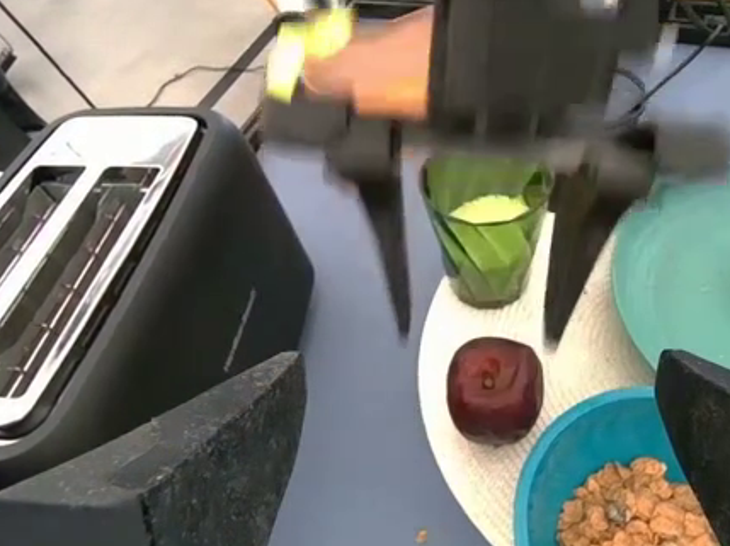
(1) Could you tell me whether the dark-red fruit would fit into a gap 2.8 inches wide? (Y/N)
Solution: Y.
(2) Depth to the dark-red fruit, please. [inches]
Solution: 12.7 inches.
